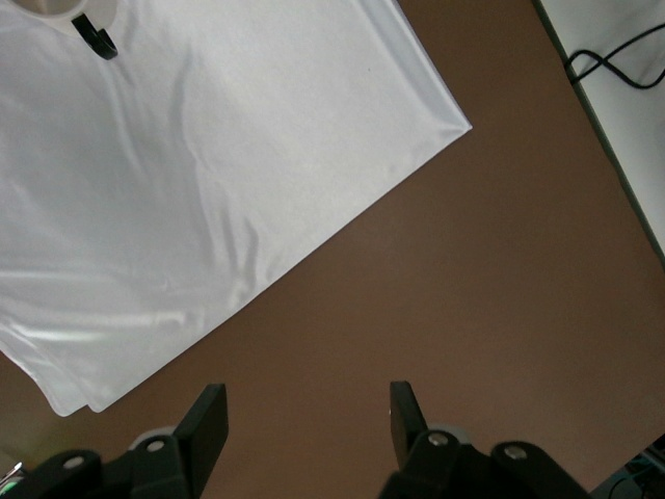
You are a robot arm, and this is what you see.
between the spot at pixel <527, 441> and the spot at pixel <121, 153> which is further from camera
the spot at pixel <527, 441>
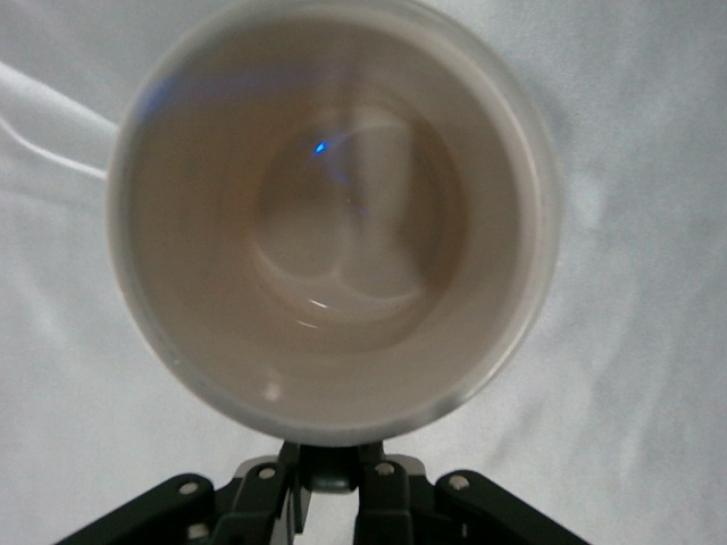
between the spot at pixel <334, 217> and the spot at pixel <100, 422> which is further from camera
the spot at pixel <100, 422>
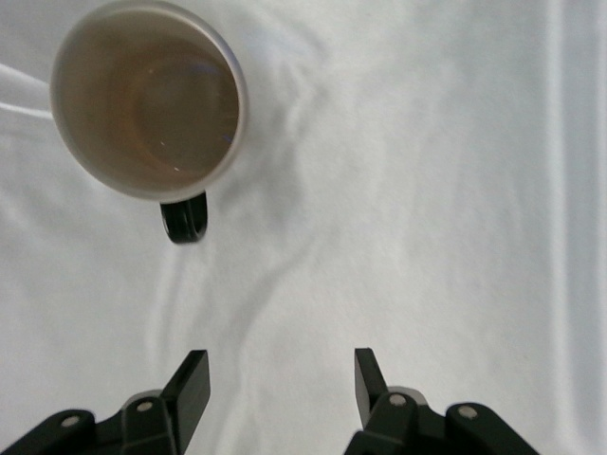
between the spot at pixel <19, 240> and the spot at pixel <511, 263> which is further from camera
the spot at pixel <511, 263>
